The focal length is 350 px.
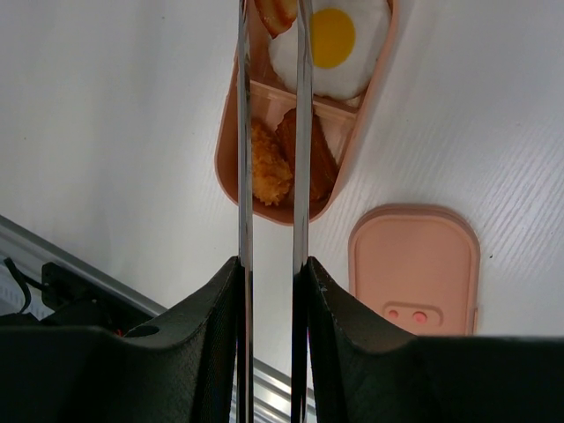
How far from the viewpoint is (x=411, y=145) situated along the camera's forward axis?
0.264m

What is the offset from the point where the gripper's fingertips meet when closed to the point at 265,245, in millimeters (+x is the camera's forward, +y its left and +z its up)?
(186, 12, -10)

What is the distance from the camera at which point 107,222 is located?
15.89 inches

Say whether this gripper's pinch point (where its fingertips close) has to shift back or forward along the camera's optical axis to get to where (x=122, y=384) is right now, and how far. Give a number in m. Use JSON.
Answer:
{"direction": "back", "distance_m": 0.116}

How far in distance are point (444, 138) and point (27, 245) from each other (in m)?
0.524

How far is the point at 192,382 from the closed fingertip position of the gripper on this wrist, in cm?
9.9

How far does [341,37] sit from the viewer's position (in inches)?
9.74

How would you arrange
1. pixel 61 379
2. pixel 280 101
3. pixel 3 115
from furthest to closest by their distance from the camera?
pixel 3 115
pixel 280 101
pixel 61 379

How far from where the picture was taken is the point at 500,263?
10.44 inches

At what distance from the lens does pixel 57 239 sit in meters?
0.445

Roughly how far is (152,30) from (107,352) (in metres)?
0.349

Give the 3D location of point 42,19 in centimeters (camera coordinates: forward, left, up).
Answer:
(35.3, 24.7, 20.1)

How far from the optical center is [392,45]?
9.68 inches

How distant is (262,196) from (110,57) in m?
0.214

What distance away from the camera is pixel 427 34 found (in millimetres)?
240

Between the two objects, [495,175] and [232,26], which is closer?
[495,175]

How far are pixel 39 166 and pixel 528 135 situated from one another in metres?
0.501

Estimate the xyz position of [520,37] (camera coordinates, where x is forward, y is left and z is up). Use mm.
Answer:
(222, -155, 115)

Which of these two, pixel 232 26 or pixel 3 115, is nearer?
pixel 232 26

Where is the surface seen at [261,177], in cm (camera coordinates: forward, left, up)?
(27.6, 1.6, 2.9)

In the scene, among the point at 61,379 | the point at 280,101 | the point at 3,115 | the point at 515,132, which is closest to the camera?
the point at 61,379

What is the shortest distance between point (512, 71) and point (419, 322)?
7.96 inches

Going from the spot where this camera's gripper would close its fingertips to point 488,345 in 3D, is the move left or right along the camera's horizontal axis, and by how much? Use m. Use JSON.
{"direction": "right", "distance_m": 0.024}

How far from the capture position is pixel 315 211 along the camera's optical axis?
271 mm

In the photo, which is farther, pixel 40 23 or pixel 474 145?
pixel 40 23

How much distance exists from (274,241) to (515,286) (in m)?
0.202

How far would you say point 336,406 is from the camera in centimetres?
6.2
